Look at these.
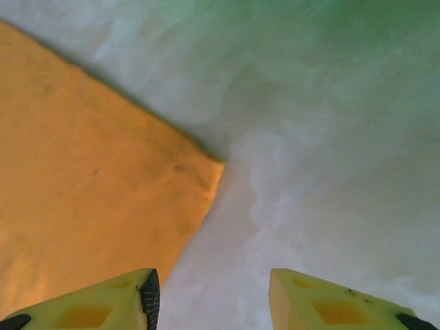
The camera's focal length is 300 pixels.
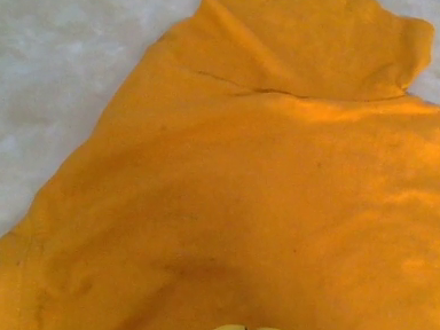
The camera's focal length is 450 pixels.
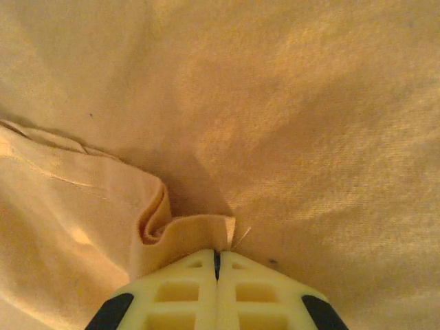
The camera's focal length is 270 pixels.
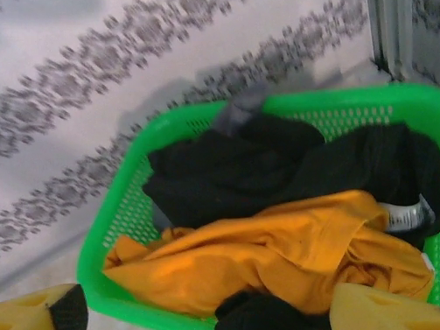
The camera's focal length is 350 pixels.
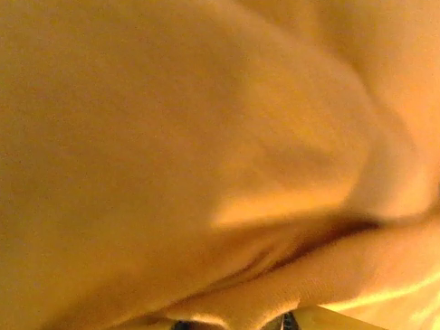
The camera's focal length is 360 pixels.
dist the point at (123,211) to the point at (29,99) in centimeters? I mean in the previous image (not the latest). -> About 17.3 cm apart.
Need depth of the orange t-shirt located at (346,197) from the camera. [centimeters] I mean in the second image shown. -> Depth: 29.8 cm.
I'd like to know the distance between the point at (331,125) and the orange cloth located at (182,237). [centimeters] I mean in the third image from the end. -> It's about 5.6 cm.
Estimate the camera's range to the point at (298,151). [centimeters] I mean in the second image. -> I'd estimate 30.8 cm.
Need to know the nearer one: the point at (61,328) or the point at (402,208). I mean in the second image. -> The point at (61,328), it seems.
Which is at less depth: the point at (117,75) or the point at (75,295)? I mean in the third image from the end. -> The point at (117,75) is closer to the camera.
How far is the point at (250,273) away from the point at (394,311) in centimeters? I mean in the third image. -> Estimated: 4.5 cm.
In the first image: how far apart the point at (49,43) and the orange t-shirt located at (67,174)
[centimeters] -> Close to 9.5 cm.
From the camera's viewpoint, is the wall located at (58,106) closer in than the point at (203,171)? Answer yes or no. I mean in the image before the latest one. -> No.
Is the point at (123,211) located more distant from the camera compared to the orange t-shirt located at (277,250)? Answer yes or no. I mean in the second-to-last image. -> Yes.
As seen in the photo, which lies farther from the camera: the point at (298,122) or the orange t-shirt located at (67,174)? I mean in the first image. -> The orange t-shirt located at (67,174) is further.
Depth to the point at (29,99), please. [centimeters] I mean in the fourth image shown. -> Approximately 39.7 cm.
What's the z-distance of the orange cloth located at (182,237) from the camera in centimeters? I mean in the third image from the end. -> It's about 8.6 cm away.
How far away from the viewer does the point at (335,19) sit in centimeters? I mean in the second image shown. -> Around 35.9 cm.
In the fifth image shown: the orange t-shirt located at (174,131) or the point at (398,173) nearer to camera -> Looks like the orange t-shirt located at (174,131).
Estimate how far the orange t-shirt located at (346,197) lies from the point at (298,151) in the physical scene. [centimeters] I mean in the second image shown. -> About 4.5 cm, straight-line.
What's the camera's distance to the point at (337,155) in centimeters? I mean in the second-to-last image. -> Roughly 30.0 cm from the viewpoint.
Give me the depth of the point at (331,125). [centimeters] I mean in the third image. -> Around 7.4 cm.
